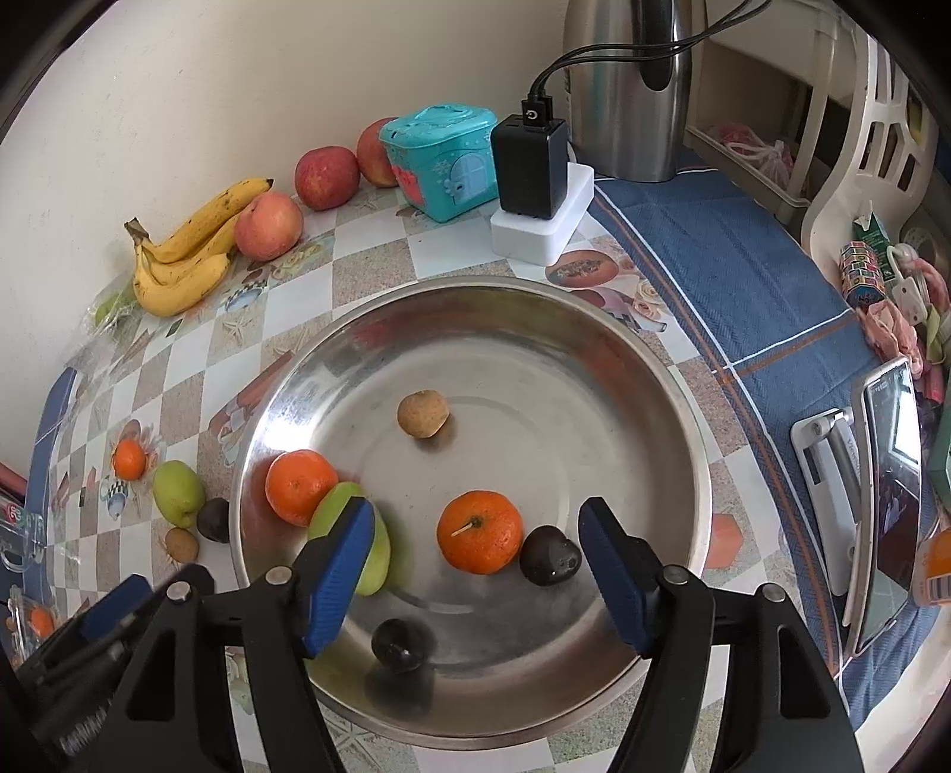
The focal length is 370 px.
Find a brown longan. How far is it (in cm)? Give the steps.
Location: (421, 412)
Endpoints: (405, 432), (440, 393)
Apparent size = √((440 − 405)² + (432 − 393)²) = 52 px
Physical size ≈ 2.6 cm
Distance from the camera = focal length × physical size ÷ apparent size = 370 × 2.6 ÷ 52 = 18.5 cm
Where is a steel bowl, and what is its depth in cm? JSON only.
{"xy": [624, 368], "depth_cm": 16.9}
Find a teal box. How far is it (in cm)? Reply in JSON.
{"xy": [443, 160], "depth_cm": 22.4}
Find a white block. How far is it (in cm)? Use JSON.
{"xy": [533, 236], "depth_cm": 22.1}
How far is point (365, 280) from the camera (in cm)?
25.8
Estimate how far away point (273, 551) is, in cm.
16.3
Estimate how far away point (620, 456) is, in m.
0.170
